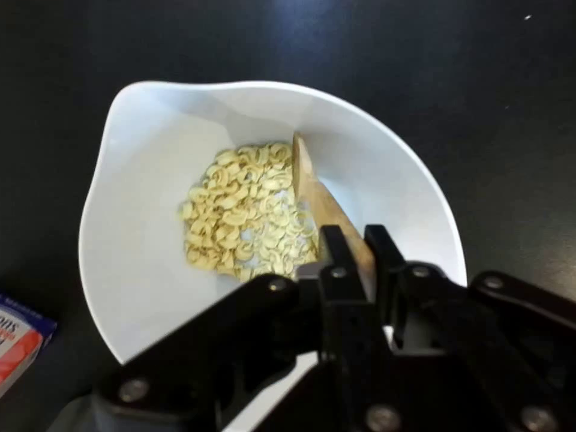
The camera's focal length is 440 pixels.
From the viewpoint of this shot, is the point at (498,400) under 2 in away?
No.
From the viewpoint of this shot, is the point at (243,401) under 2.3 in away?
No.
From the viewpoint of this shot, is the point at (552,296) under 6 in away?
Yes.
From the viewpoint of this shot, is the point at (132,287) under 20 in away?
Yes.
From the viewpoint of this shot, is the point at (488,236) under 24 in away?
Yes.
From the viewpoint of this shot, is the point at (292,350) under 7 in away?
Yes.
